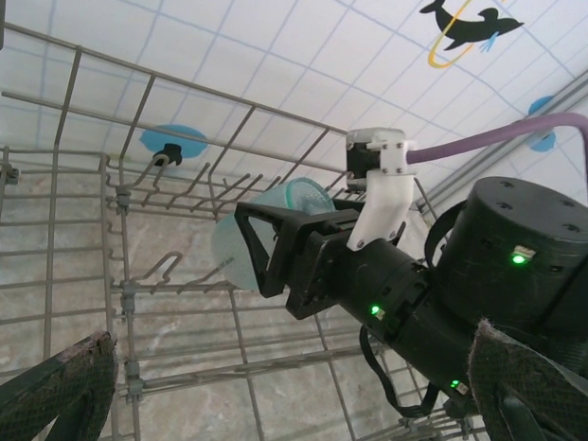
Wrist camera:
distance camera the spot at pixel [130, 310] 13 inches
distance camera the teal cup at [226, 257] 13 inches
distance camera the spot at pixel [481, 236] 7 inches
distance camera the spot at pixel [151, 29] 14 inches
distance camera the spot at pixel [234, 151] 22 inches
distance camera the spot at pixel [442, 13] 18 inches
